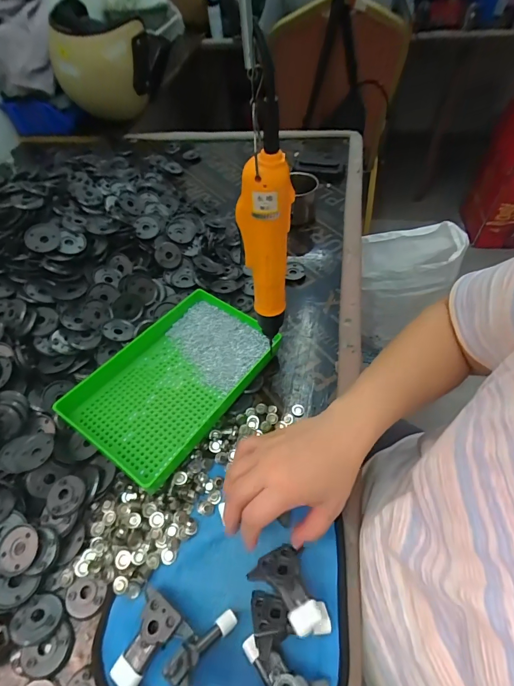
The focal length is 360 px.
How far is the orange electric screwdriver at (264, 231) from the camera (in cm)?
32.3
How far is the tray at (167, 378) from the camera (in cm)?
45.6
